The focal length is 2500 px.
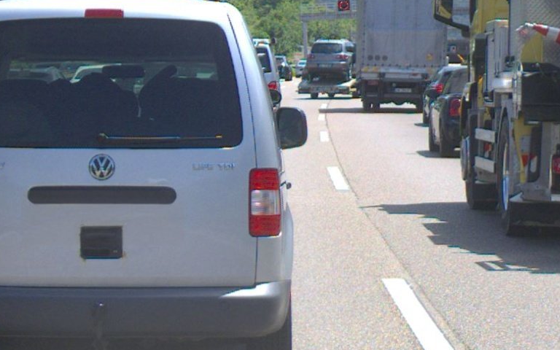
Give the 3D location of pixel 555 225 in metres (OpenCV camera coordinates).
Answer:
(2.29, 0.42, 20.80)

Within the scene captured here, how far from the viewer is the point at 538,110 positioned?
20646 millimetres

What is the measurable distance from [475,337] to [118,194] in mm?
3622

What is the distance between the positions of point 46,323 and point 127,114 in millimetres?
1107

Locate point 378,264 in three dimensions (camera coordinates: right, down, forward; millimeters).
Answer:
(736, 660, 18585)

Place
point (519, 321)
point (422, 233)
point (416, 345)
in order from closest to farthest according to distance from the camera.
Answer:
point (416, 345) < point (519, 321) < point (422, 233)

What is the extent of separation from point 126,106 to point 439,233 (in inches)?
416

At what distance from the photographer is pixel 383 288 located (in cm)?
1670

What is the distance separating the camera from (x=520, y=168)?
2199 cm

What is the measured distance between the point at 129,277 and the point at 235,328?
0.50 meters

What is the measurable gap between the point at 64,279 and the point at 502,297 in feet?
19.2

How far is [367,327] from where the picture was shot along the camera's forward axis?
1439 cm

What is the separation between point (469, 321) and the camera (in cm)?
1479

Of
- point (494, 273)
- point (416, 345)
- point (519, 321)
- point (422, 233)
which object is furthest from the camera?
point (422, 233)

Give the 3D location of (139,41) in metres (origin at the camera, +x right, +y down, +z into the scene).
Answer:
(-0.73, -0.69, 12.93)

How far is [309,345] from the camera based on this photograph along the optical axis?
13.5 metres

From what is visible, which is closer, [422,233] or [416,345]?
[416,345]

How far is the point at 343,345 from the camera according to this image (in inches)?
530

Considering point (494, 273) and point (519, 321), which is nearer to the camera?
point (519, 321)

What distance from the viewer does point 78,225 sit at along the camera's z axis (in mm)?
10780

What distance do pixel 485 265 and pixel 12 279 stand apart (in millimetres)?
8428

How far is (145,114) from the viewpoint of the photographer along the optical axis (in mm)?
11208
